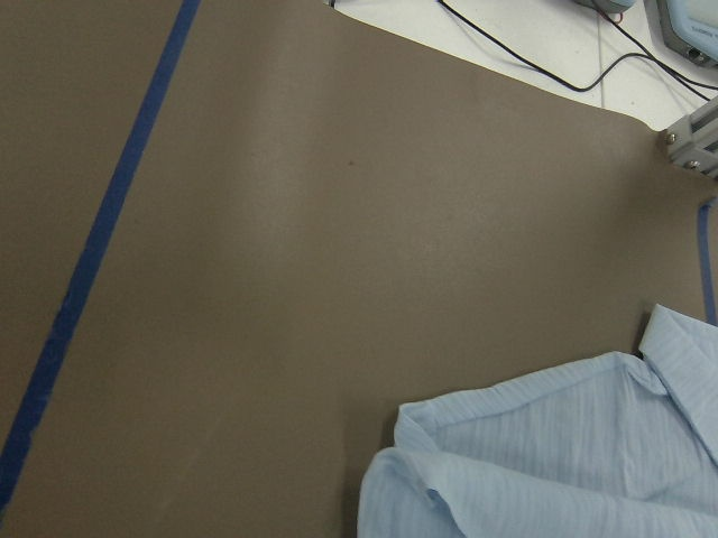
Judge whether the point at column 249, row 127 lies more than 70 centimetres away from the camera. Answer in JSON. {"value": false}
From the point at column 359, row 42, how far is the point at column 65, row 77 (cm)? Answer in JSON. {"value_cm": 18.6}
what is distance of the point at column 166, row 409 to the camera
[cm] Answer in JSON. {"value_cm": 24.3}
Depth comparison between the point at column 107, row 243 and the point at column 241, row 105: which is farther? Answer in JSON. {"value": "point at column 241, row 105"}
please estimate depth for the point at column 620, row 117
[cm] Answer in JSON. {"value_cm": 41.5}
which one is more distant the point at column 65, row 77 or the point at column 359, row 42
Answer in JSON. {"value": "point at column 359, row 42"}
